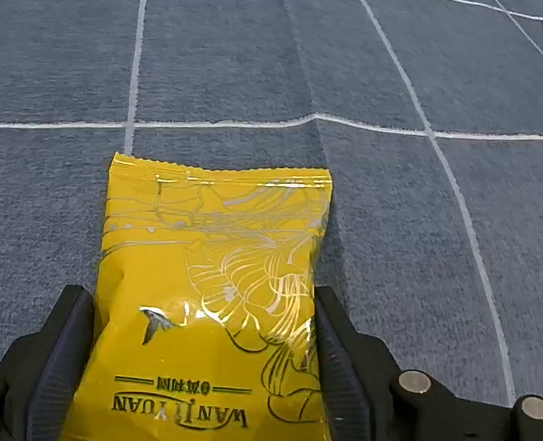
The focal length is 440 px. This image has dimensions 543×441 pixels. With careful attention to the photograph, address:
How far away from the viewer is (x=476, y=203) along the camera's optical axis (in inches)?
6.34

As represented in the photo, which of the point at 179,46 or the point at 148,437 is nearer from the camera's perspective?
the point at 148,437

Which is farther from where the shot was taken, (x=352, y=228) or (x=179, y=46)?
(x=179, y=46)

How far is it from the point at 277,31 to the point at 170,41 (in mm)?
52

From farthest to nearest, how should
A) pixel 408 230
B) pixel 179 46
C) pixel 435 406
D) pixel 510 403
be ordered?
1. pixel 179 46
2. pixel 408 230
3. pixel 510 403
4. pixel 435 406

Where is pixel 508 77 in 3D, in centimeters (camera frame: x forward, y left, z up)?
(21.2, -13.6, 7.5)

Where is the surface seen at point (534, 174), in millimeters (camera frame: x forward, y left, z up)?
(176, -121, 18)

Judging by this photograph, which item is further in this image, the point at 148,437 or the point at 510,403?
the point at 510,403

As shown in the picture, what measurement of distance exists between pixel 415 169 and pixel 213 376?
0.110 meters

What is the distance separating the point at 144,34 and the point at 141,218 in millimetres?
110

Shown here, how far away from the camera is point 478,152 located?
0.579 ft

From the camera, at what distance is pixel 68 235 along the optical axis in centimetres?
13.0

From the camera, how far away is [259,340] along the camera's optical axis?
105 millimetres

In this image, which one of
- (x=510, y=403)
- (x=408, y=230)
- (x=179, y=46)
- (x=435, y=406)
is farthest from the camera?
(x=179, y=46)

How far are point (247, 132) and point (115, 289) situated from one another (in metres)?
0.082

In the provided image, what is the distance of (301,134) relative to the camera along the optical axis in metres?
0.166

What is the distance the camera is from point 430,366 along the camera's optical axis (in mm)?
125

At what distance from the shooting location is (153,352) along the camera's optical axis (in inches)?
3.95

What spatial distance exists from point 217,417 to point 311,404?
0.023 metres

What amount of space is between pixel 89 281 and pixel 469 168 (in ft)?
0.493

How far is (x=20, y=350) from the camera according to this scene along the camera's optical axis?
0.081 m

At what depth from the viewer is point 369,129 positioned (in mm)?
173

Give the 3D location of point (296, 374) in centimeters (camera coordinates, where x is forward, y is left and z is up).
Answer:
(10.4, -0.7, -3.8)
